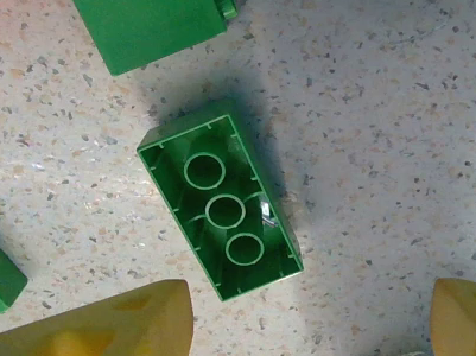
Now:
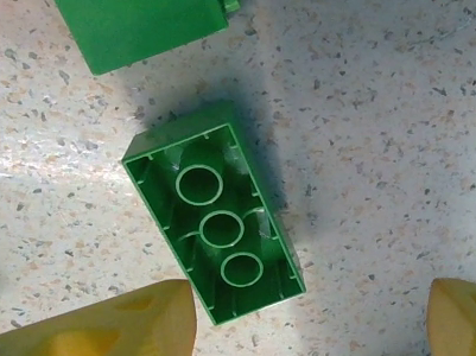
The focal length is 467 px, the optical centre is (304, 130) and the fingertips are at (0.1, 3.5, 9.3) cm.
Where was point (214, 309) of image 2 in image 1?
[221, 285]
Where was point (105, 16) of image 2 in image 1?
[121, 25]
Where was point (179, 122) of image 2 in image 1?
[187, 117]
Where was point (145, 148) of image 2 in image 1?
[156, 139]
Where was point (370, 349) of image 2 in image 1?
[371, 333]
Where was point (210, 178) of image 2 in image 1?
[214, 165]
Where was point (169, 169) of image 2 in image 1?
[178, 159]
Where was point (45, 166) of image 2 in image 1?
[72, 160]
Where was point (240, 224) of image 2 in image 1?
[242, 207]
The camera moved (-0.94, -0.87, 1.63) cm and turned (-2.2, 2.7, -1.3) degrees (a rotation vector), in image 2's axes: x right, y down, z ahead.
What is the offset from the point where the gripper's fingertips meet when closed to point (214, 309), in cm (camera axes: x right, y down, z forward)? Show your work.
Same point in image 1: (221, 285)
Lens distortion: small
Without the rotation = (221, 285) rotated by (2.2, -2.7, 1.3) degrees = (196, 265)
Shift in y = 265 - 309 = -44 px
Pixels from centre = 265 - 130 = 135 px
Depth = (focal length * move down - pixels from centre * move ahead) / shift = (467 * (-0.87) - 135 * 1.63) / (-44) = (-406.29 - 220.05) / (-44) = -626.34 / (-44) = 14.2 cm
Right of the camera = (x - centre x) * depth / focal length = (214 - 304) * 14.2 / 467 = -2.7 cm
Down from the camera = (y - centre y) * depth / focal length = (309 - 130) * 14.2 / 467 = 5.4 cm
From the fingertips = (right, down, depth) - fingertips = (-2.7, 5.4, 14.2) - (0.1, 3.5, 9.3) = (-2.8, 1.9, 4.9) cm
Would the fingertips close on that exact spot? no
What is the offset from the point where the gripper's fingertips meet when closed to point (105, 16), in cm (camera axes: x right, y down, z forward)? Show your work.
Same point in image 1: (121, 25)
Lens distortion: small, but the parallax is too slight for a reliable depth
Depth by eye ≈ 11.6 cm
Right of the camera = (x - centre x) * depth / focal length = (105 - 304) * 11.6 / 467 = -4.9 cm
Down from the camera = (y - centre y) * depth / focal length = (16 - 130) * 11.6 / 467 = -2.8 cm
From the fingertips = (right, down, depth) - fingertips = (-4.9, -2.8, 11.6) - (0.1, 3.5, 9.3) = (-5.0, -6.3, 2.3) cm
Would the fingertips close on that exact spot? no
